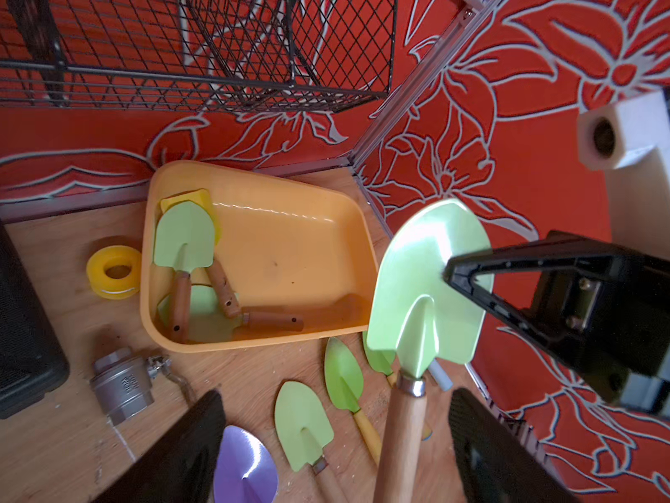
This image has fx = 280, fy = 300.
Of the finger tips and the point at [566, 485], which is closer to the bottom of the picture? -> The point at [566, 485]
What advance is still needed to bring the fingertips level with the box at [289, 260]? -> 36.9 cm
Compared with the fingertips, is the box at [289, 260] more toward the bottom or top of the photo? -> Top
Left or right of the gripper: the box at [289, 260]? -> Left
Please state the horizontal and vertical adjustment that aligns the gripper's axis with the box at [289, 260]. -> Left: 8.0 cm, down: 16.2 cm
